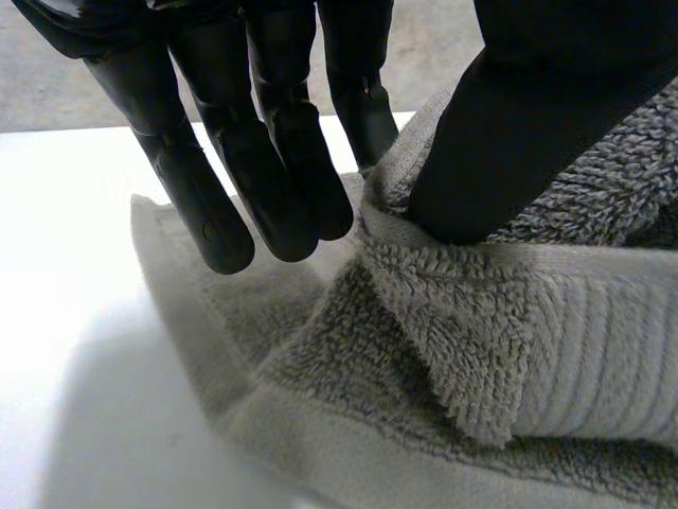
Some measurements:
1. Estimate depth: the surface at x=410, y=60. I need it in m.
0.767 m
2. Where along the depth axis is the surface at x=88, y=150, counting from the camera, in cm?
43.9 cm
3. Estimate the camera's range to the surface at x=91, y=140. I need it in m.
0.479 m
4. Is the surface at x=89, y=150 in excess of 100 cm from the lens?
Nope
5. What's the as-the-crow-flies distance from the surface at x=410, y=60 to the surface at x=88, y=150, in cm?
57.4 cm
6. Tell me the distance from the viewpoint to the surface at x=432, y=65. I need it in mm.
792 mm
